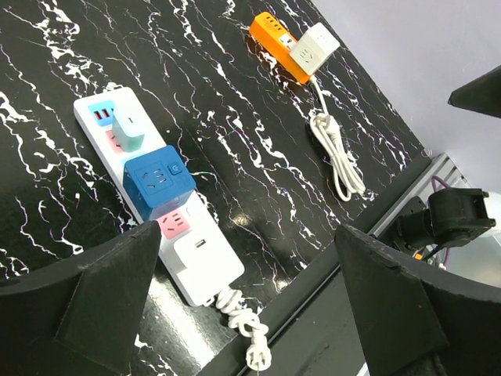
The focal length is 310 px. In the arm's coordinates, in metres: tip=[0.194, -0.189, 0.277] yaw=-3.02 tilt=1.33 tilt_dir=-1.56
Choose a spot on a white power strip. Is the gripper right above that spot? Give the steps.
White power strip: at (197, 254)
Spot straight below the gripper: (157, 292)
Gap right in the picture ≈ 0.024 m
Gap up in the picture ≈ 0.029 m
Picture right, in the arm's axes = (cos(yaw), sin(yaw)) = (cos(-3.02), sin(-3.02)) = (-0.993, -0.121)
Picture up, in the arm's axes = (-sin(yaw), cos(yaw)) = (0.121, -0.993)
Move = gap right * picture right + gap up * picture up = 0.024 * (-0.993, -0.121) + 0.029 * (0.121, -0.993) = (-0.020, -0.032) m
Goal = tip + move = (0.194, -0.189) + (-0.020, -0.032) = (0.174, -0.221) m
Length of the move = sqrt((-0.020)^2 + (-0.032)^2) = 0.038 m
Lined up (within 0.02 m)? 0.038 >= 0.02, so no
